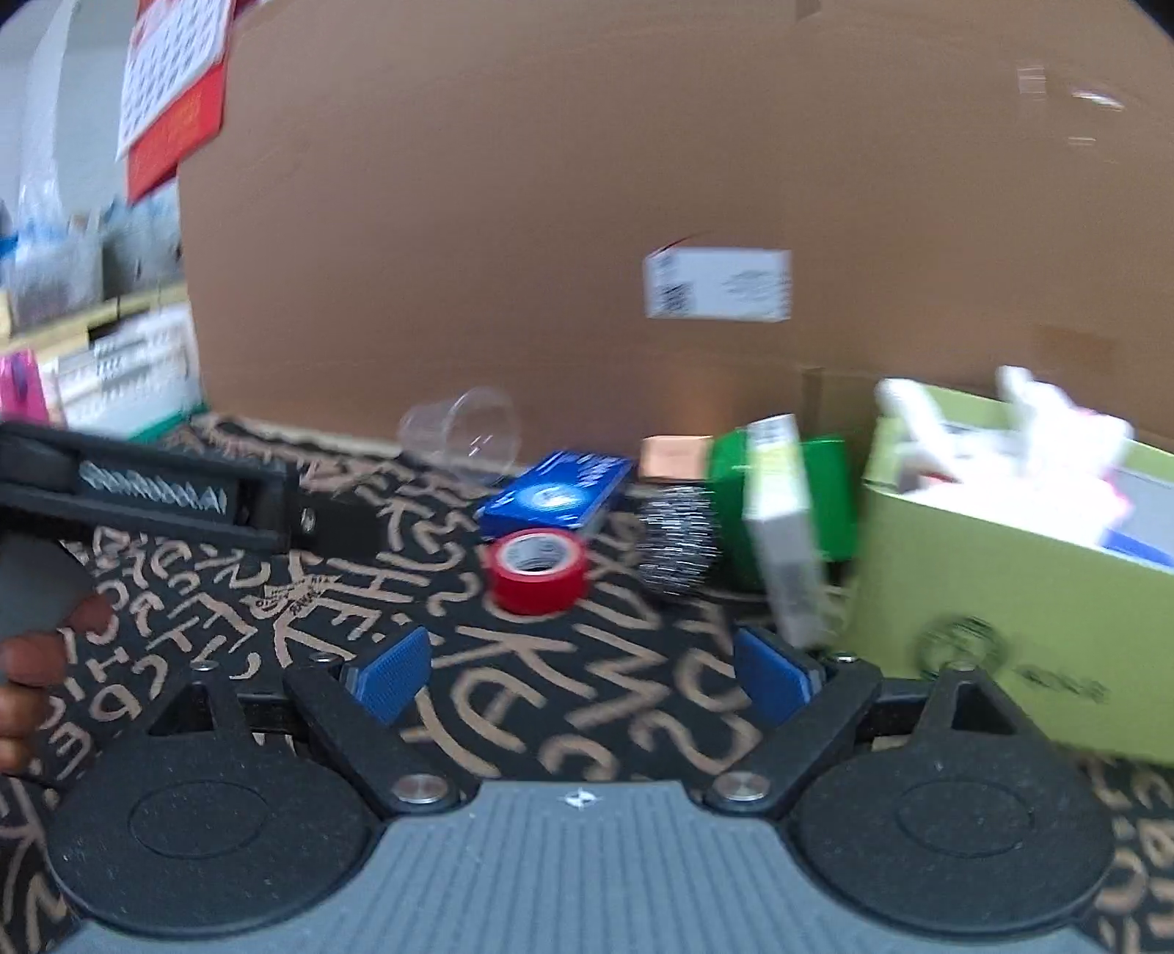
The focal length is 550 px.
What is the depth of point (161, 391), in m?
0.559
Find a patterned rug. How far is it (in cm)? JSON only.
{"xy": [621, 687], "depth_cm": 20.9}
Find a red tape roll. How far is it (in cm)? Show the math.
Pixel: (536, 571)
Edge pixels: (487, 572), (586, 572)
Apparent size = 586 - 487 = 99 px
True size ≈ 4.6 cm
Distance from the camera = focal length * true size / apparent size = 550 * 4.6 / 99 = 25.6 cm
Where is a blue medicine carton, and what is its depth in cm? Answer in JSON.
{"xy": [564, 492], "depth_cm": 31.8}
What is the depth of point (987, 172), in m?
0.198
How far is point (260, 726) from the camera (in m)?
0.076
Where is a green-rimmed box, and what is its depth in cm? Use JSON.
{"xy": [943, 601], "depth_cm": 15.7}
